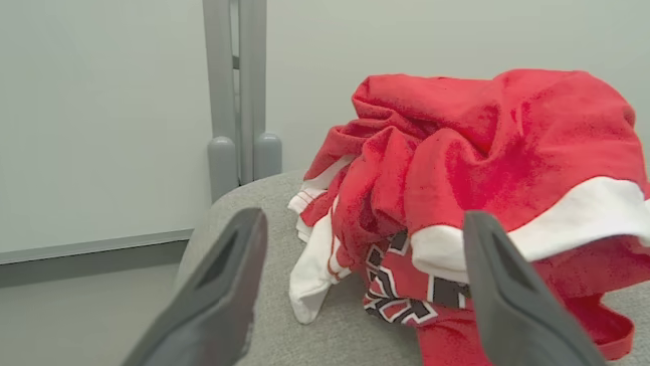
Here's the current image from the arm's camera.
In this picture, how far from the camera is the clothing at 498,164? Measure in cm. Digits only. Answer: 20.4
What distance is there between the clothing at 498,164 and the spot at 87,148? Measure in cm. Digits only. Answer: 61.7
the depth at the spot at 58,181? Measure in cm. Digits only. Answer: 69.0
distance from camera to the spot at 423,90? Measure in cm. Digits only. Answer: 26.0
